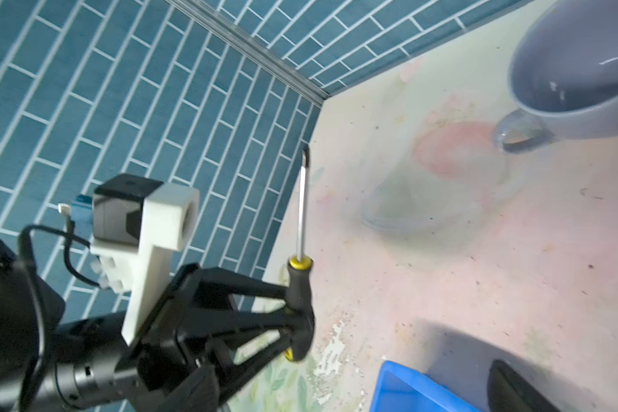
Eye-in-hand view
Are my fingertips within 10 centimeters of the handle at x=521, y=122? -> nope
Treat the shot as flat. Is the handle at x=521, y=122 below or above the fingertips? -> above
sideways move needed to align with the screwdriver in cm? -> left by 2.9 centimeters
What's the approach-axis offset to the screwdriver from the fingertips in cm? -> 10.5 centimeters
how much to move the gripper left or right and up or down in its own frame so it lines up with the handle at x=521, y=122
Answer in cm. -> right by 15.5 centimeters, up by 3.2 centimeters
